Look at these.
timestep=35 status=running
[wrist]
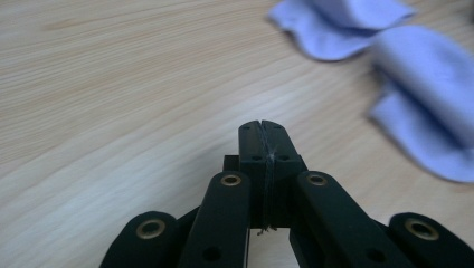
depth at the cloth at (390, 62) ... 15.1 centimetres
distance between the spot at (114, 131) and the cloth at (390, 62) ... 17.1 centimetres
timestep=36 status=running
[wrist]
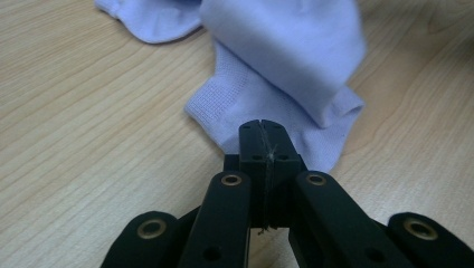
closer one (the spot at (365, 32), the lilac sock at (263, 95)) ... the lilac sock at (263, 95)
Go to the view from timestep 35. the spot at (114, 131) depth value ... 13.3 centimetres
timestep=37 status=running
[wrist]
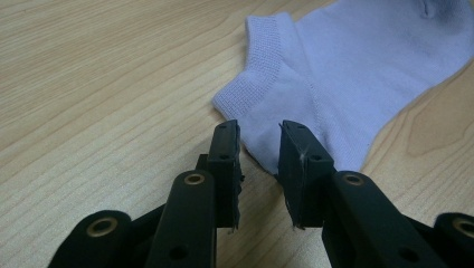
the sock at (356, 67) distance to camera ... 13.8 centimetres
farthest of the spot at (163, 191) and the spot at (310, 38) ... the spot at (310, 38)
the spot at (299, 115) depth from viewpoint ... 10.7 centimetres
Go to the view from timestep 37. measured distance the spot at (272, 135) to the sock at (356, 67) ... 7.6 centimetres
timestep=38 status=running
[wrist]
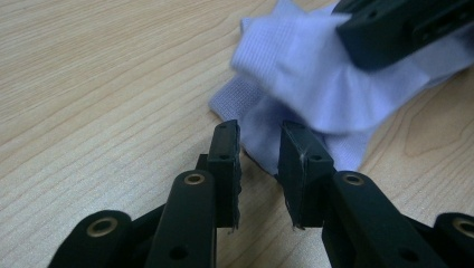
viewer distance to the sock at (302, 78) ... 7.8 centimetres
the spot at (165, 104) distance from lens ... 12.4 centimetres
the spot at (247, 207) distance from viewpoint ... 10.4 centimetres
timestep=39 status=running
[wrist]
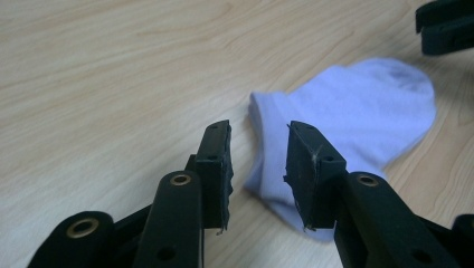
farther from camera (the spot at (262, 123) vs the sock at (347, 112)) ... the sock at (347, 112)
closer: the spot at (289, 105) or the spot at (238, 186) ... the spot at (238, 186)
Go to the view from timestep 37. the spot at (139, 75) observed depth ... 13.2 centimetres
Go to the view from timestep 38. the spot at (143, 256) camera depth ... 6.0 centimetres
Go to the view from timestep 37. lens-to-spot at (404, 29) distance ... 15.6 centimetres
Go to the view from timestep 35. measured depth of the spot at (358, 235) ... 5.1 centimetres
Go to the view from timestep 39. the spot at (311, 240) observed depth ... 13.5 centimetres
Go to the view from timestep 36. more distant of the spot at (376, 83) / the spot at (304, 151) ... the spot at (376, 83)
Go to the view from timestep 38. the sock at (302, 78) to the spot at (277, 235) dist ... 6.3 centimetres
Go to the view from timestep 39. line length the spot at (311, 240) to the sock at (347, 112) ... 10.3 centimetres
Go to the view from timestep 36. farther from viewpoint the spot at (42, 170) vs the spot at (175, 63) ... the spot at (175, 63)
